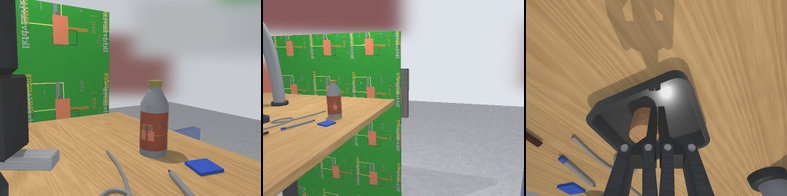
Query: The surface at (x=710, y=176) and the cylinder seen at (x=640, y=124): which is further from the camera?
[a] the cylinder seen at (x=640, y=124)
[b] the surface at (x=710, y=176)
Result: b
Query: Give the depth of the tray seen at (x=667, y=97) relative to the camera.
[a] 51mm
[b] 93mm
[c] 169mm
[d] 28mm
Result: c
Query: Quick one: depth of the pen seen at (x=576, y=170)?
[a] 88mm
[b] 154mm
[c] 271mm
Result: c
